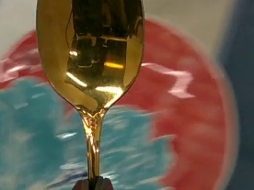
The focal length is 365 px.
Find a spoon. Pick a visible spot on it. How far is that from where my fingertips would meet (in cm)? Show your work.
Where the fingertips would meet: at (94, 189), depth ≈ 14.9 cm
Spoon: at (89, 16), depth ≈ 13.3 cm
Ahead = object depth − fingertip depth = 13.3 − 14.9 = -1.6 cm
Right of the fingertips ≈ -0.1 cm
Down from the fingertips ≈ -6.6 cm
Distance = √(ahead² + right² + down²) = √((-1.6)² + (-0.1)² + (-6.6)²) = 6.8 cm
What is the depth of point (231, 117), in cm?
28.4
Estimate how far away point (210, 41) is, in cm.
32.4
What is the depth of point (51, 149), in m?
0.31
